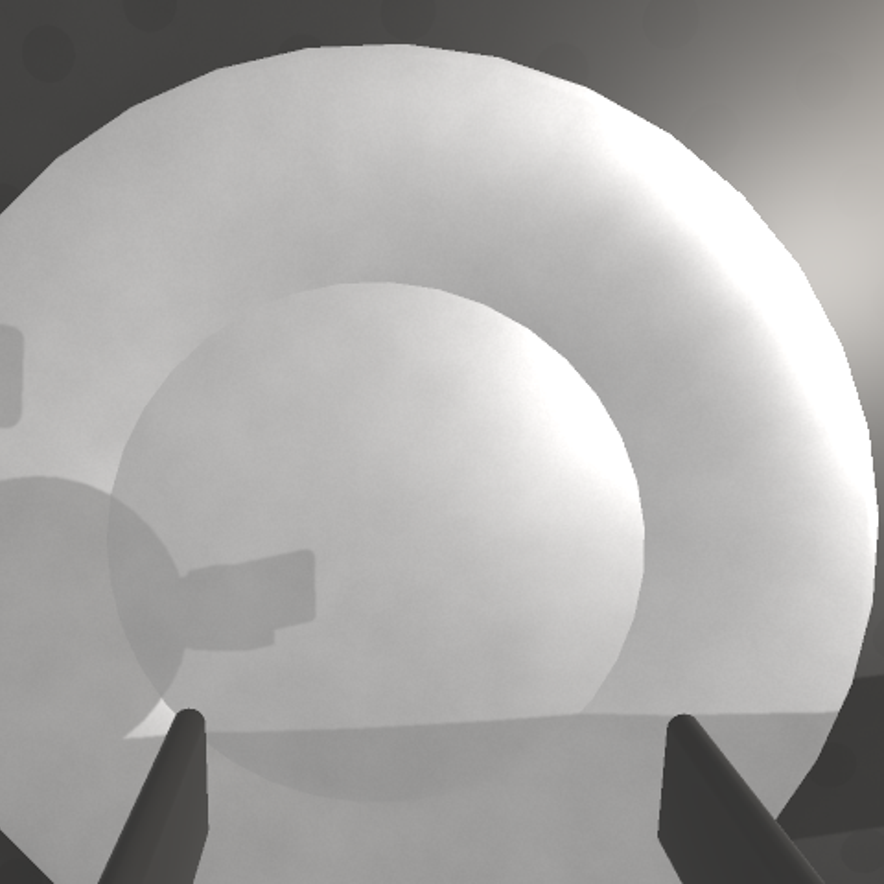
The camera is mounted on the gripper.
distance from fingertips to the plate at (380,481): 4.5 in
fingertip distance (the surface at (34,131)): 7.6 in
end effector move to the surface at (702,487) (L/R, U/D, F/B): right 3.2 in / up 0.6 in / forward 4.2 in
